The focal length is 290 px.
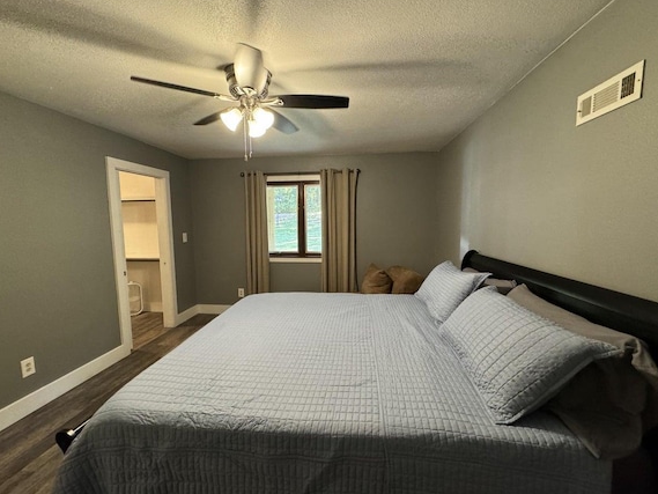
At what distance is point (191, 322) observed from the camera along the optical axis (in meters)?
4.07

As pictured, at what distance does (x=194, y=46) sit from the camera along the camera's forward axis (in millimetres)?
1548

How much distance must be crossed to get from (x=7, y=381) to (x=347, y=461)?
2.58m

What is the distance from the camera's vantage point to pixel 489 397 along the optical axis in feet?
3.53

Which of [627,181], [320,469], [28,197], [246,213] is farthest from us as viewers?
[246,213]

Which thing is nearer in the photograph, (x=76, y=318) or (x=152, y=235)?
(x=76, y=318)

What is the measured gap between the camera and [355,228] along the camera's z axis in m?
4.14

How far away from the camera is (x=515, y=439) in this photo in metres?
0.93

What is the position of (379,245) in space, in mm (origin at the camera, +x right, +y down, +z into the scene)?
(720, -10, 4161)

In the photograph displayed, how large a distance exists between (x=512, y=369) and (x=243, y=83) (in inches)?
73.1

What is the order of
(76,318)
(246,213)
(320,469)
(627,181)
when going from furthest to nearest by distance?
(246,213)
(76,318)
(627,181)
(320,469)

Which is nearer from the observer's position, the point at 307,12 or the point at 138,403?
the point at 138,403

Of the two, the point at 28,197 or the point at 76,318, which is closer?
the point at 28,197

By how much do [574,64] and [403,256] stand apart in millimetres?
2868

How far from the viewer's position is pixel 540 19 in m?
1.38

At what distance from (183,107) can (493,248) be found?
8.97 ft

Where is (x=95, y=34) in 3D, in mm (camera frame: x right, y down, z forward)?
(-1166, -1057, 1442)

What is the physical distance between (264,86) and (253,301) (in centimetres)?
162

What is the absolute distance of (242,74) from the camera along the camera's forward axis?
1586mm

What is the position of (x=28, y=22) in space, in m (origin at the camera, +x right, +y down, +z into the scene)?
(-1.41, -1.04, 1.35)

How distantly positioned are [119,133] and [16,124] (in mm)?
969

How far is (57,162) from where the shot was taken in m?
2.36

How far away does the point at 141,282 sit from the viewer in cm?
446
